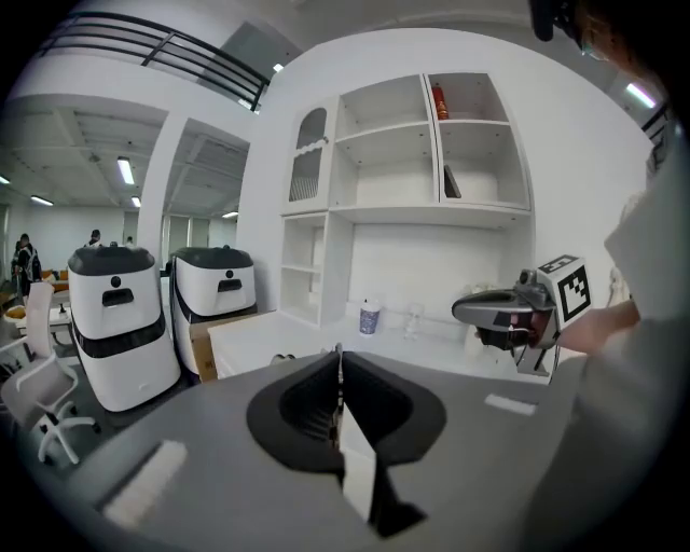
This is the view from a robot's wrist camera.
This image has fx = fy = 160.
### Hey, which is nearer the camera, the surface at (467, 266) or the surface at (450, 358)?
the surface at (450, 358)

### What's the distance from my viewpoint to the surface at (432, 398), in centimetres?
4.4 centimeters

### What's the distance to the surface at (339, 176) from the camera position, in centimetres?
65.8 centimeters

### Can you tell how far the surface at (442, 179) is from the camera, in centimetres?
41.1 centimeters

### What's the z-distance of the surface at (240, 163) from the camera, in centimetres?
217.5 centimeters

